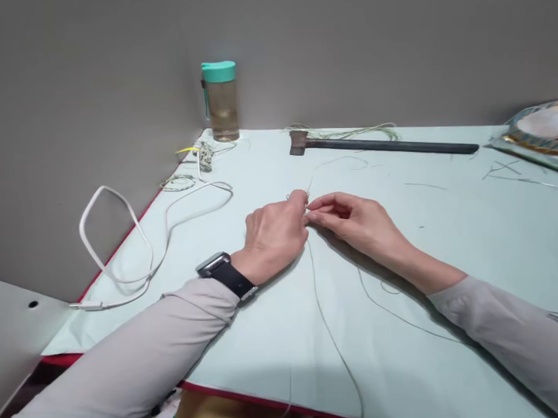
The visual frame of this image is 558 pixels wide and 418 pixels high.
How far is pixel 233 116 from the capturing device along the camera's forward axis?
517mm

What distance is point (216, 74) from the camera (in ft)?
1.44

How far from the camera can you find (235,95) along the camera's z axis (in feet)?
1.60

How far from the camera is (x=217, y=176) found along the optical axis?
438mm

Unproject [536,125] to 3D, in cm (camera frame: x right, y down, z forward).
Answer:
(41.4, -18.0, 51.0)

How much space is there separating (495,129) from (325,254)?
53.2cm

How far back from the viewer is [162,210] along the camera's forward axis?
35.8 centimetres

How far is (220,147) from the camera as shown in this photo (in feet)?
1.71

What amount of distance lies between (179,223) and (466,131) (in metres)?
0.62

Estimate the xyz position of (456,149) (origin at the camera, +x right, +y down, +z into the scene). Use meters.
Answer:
(0.310, -0.140, 0.524)

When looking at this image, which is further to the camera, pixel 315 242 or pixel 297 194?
pixel 315 242

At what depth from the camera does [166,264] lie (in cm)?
28.4

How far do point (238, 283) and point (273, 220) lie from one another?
3.73 inches

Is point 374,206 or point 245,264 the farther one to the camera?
point 374,206

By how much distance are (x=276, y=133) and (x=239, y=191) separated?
0.841 ft

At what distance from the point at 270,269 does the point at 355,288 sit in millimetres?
107

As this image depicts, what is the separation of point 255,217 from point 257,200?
0.12m

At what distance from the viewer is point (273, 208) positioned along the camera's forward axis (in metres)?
0.28

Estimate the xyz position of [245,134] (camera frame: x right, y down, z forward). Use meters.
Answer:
(-0.081, -0.228, 0.574)

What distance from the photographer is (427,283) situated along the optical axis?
0.26 metres

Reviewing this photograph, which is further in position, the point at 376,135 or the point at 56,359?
the point at 376,135
